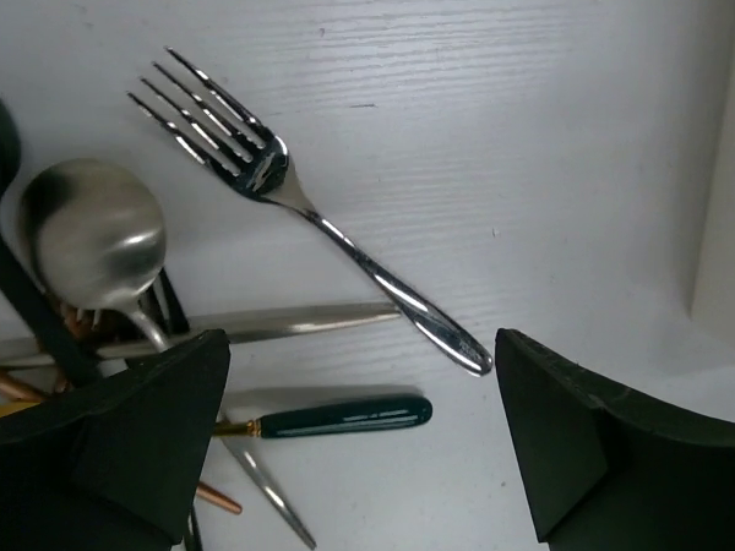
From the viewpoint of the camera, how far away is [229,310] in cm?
20.0

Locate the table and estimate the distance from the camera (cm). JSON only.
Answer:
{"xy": [533, 110], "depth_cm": 20.5}

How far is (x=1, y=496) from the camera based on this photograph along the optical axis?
61mm

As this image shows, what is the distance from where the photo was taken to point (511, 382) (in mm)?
130

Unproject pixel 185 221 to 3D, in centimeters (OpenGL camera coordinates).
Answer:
(-7.0, 2.1, -18.5)

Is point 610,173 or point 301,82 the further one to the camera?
point 610,173

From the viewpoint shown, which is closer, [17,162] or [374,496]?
[17,162]

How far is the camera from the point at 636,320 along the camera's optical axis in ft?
0.83

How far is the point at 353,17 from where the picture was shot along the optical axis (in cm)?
17.8

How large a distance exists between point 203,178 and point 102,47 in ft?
0.17

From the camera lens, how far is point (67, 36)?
0.524 ft

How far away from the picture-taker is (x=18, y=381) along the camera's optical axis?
17.8 cm

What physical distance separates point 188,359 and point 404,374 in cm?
12.9

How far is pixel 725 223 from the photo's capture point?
233 millimetres

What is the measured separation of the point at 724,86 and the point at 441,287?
0.17 metres

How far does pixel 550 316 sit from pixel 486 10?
143 millimetres

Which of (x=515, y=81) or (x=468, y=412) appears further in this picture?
(x=468, y=412)

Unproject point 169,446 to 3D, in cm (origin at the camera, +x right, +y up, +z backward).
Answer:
(-4.5, -3.9, -10.8)

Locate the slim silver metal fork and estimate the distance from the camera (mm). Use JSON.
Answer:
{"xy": [335, 233], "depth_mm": 198}
